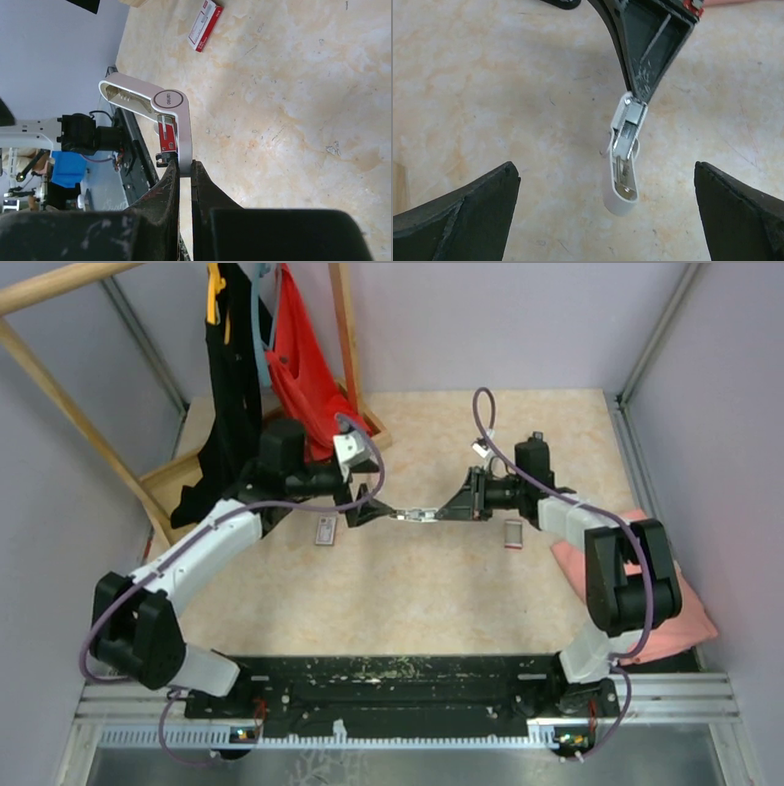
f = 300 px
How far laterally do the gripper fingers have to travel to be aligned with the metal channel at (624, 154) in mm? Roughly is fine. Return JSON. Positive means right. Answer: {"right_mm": 14}
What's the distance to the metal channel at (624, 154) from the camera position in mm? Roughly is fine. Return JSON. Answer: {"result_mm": 245}
